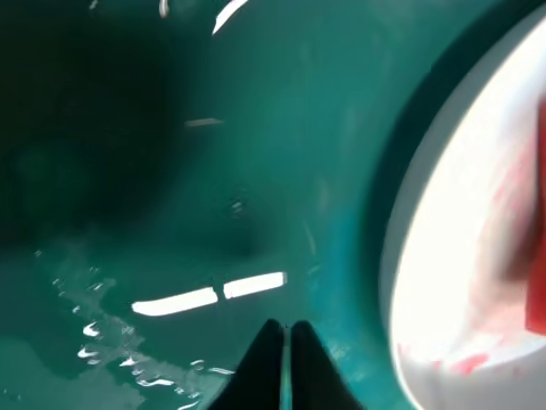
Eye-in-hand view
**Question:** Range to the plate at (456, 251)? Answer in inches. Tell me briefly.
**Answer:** The plate at (456, 251) has a depth from the camera of 5.1 inches.

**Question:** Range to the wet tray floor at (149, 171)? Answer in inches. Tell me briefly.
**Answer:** The wet tray floor at (149, 171) has a depth from the camera of 3.7 inches.

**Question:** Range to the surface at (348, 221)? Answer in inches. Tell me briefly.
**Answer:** The surface at (348, 221) has a depth from the camera of 4.5 inches.

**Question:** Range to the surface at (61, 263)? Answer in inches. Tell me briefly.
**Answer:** The surface at (61, 263) has a depth from the camera of 3.8 inches.

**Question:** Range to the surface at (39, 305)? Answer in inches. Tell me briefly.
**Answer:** The surface at (39, 305) has a depth from the camera of 3.9 inches.

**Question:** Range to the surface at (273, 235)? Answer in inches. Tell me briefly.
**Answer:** The surface at (273, 235) has a depth from the camera of 4.3 inches.

